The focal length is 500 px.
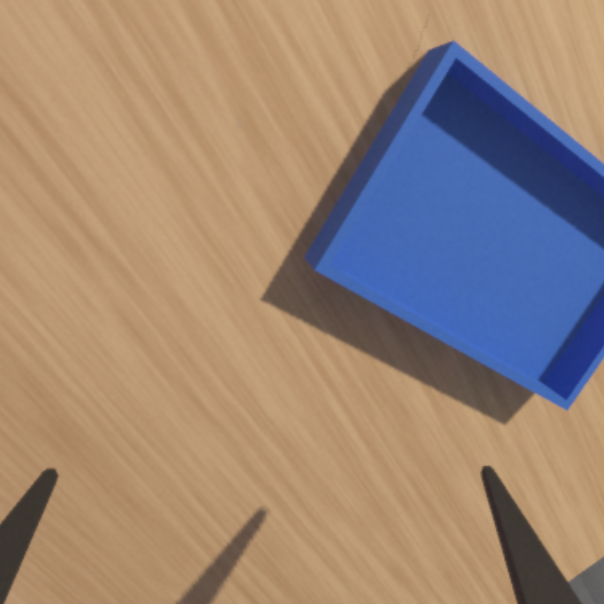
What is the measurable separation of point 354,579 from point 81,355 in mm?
132

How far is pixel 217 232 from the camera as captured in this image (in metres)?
0.147

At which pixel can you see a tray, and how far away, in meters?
(495, 230), 0.160 meters

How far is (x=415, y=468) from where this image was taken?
18.7 centimetres

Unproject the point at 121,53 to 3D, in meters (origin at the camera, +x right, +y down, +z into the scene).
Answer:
(-0.046, -0.064, 0.128)

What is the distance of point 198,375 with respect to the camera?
16.0 centimetres

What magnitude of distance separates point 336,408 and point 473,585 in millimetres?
106

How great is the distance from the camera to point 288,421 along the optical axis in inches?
6.73

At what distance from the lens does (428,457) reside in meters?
0.187

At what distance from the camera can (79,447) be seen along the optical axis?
0.524 ft

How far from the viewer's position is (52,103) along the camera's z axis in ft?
0.423

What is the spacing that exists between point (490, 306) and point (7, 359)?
15.0 centimetres

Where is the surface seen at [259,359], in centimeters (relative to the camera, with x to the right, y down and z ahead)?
(-1.3, 1.8, 16.2)

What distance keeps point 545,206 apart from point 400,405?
83 mm

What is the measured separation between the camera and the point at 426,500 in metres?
0.193
